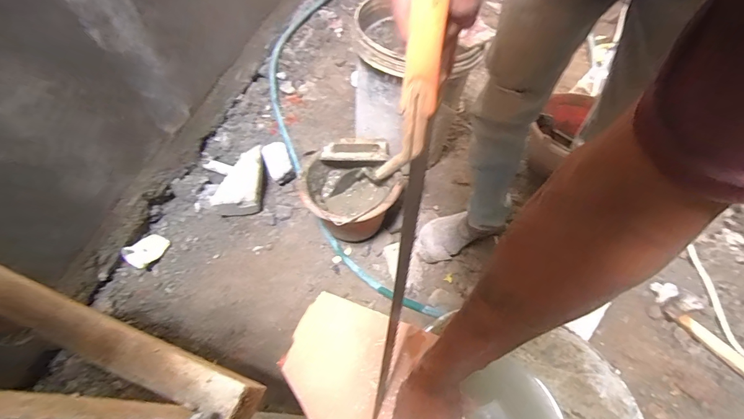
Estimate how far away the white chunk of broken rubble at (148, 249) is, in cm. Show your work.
Edges: (125, 261), (169, 240)
Actual span ≈ 12.8 cm
Span in pixels = √((169 - 125)² + (261 - 240)²) = 49 px
Focal length ≈ 370 px
Distance from the camera = focal length × actual span / span in pixels = 370 × 12.8 / 49 = 96.7 cm
